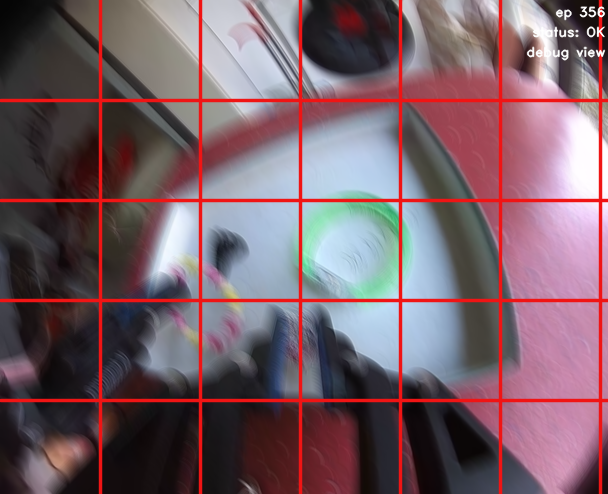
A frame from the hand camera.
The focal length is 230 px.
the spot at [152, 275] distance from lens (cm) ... 22.2
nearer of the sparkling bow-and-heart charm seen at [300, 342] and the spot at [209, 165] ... sparkling bow-and-heart charm seen at [300, 342]
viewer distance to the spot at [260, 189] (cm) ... 23.5
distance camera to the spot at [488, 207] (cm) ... 12.7
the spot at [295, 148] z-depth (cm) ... 20.9
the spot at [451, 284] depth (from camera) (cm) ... 12.1
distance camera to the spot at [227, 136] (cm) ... 35.3
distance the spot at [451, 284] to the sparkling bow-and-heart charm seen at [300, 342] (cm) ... 9.7
